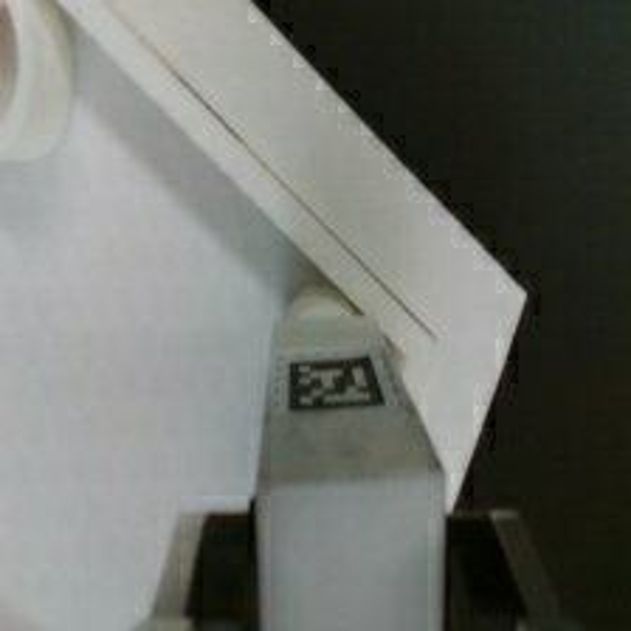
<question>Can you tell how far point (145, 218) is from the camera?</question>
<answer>approx. 158 millimetres</answer>
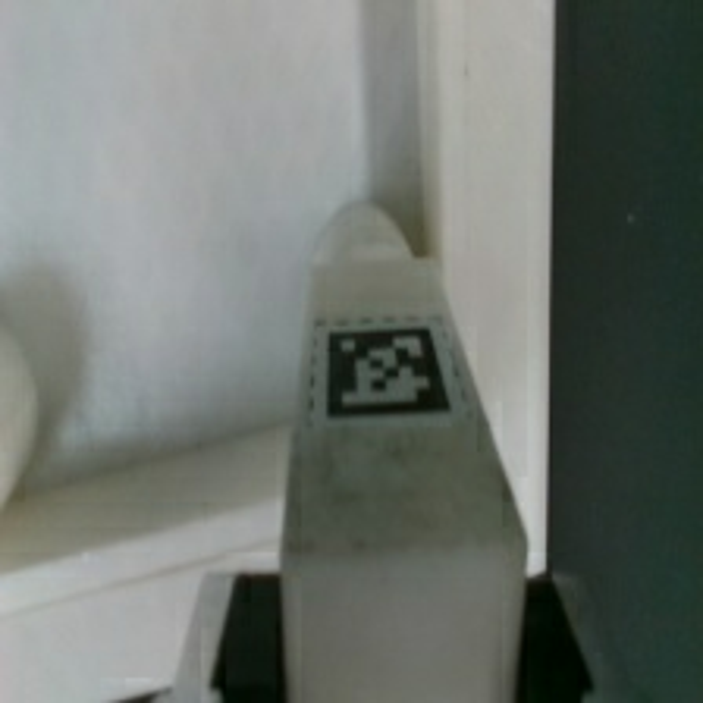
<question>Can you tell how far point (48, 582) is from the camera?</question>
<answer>approx. 136 millimetres</answer>
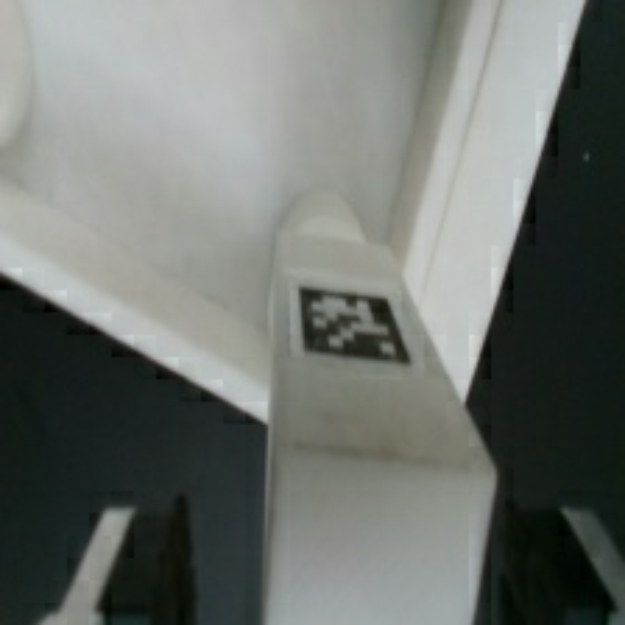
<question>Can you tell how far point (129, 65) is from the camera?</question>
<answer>approx. 142 millimetres</answer>
